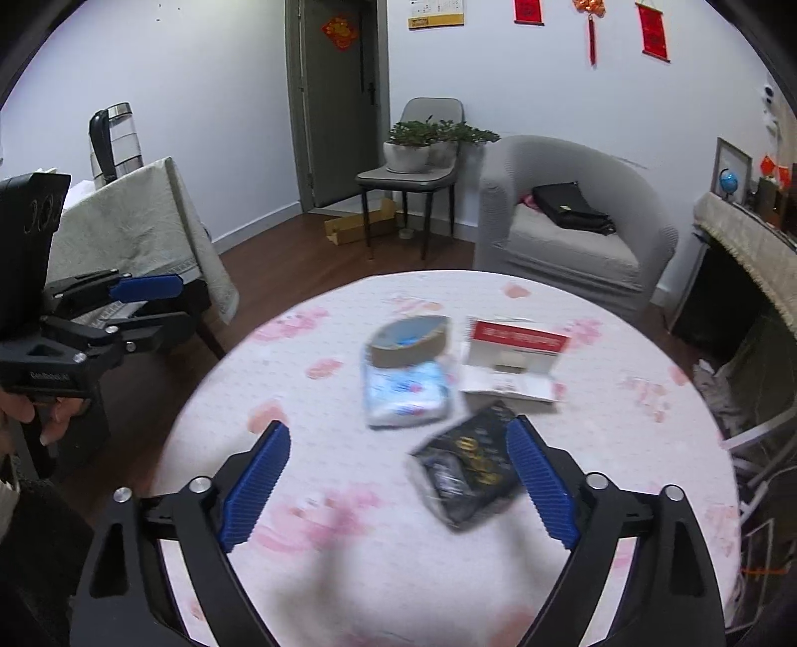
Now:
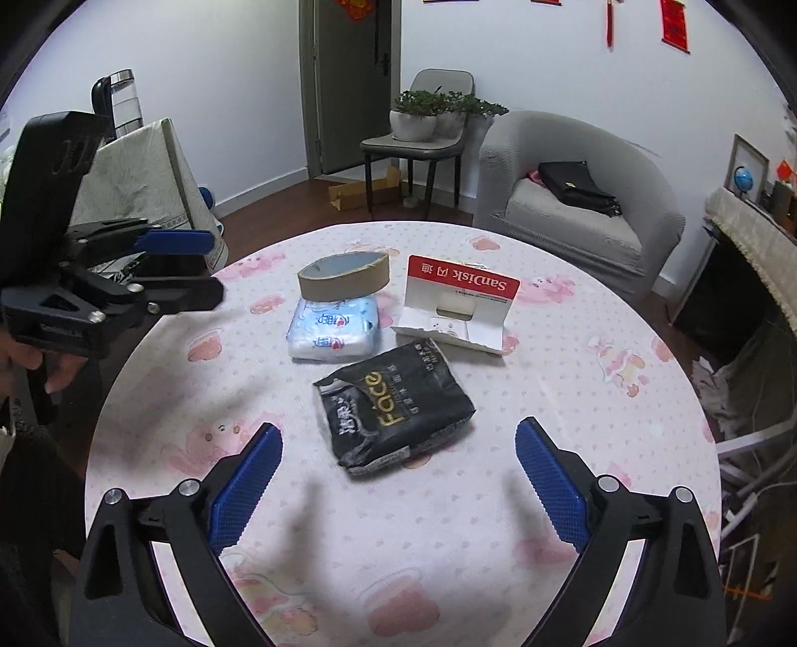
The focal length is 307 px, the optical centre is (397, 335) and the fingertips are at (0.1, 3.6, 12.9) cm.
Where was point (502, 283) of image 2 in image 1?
[554, 340]
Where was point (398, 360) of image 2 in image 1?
[483, 423]
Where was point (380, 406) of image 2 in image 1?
[479, 468]
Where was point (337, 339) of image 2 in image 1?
[416, 406]
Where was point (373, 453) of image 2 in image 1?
[475, 508]
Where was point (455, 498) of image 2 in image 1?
[538, 532]
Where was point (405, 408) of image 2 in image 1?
[499, 466]
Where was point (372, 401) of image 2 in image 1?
[469, 464]
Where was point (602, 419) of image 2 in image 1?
[640, 446]
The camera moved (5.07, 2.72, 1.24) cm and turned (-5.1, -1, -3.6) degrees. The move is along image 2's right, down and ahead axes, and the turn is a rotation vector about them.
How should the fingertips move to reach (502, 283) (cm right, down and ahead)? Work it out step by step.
In image 1: (554, 340)
Lens distortion: too large to triangulate
Depth by eye ≈ 19.0 cm
Right of the camera ≈ 6.9 cm
Down from the camera ≈ -3.4 cm
Offset = (right, down, depth) − fingertips = (6.9, -3.4, 19.0) − (0.1, 3.6, 12.9) = (6.8, -7.0, 6.1) cm
Between the fingers? no
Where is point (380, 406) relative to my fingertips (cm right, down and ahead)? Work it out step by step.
In image 1: (479, 468)
Lens distortion: too large to triangulate
Depth by eye ≈ 14.6 cm
Right of the camera = (x − centre x) × depth ÷ focal length = (380 − 397) × 14.6 ÷ 307 = -0.8 cm
Down from the camera = (y − centre y) × depth ÷ focal length = (406 − 335) × 14.6 ÷ 307 = 3.4 cm
Offset = (right, down, depth) − fingertips = (-0.8, 3.4, 14.6) − (0.1, 3.6, 12.9) = (-0.9, -0.2, 1.7) cm
Between the fingers? no
